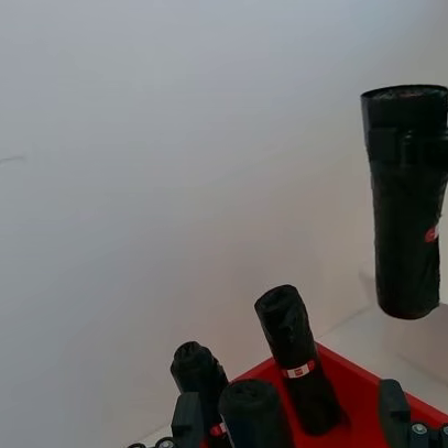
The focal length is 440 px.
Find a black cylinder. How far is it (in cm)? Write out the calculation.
Position in the image: (251, 407)
Endpoints: (234, 446), (289, 428)
Size in pixels = √((289 − 234)² + (446 − 428)²) = 58 px
Real size ≈ 3.8 cm
Depth = focal length × real size ÷ size in pixels = 440 × 3.8 ÷ 58 = 28.8 cm
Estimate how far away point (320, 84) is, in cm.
56.4
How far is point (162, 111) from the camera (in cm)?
47.5
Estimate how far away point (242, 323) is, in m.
0.572
